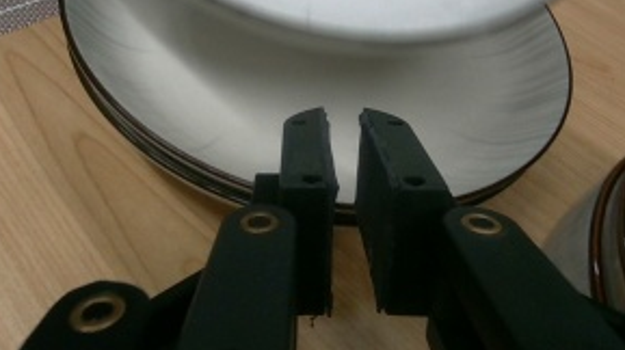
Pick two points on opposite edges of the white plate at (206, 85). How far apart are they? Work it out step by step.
Physical size ≈ 15.0 cm
Edge pixels: (67, 30), (557, 129)
Size in the image = √((557 - 67)² + (129 - 30)²) = 500 px
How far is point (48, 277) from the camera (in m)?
0.13
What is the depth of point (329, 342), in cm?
13.2
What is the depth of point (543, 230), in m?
0.17
